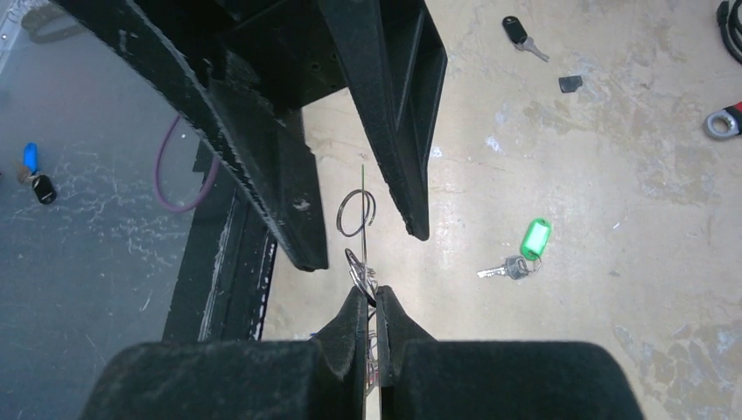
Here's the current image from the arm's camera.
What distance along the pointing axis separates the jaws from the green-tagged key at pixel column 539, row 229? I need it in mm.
Roughly 188 mm
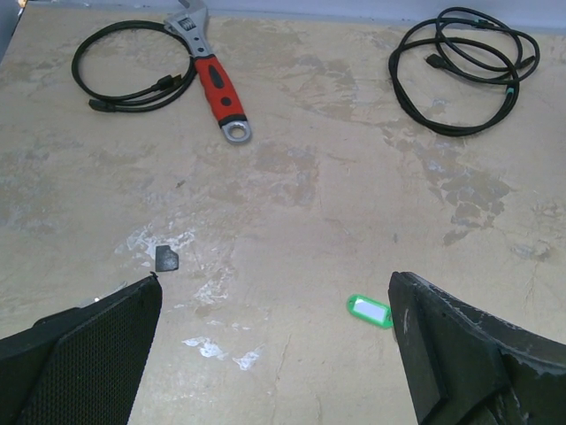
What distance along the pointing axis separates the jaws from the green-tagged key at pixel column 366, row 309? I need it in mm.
Roughly 97 mm
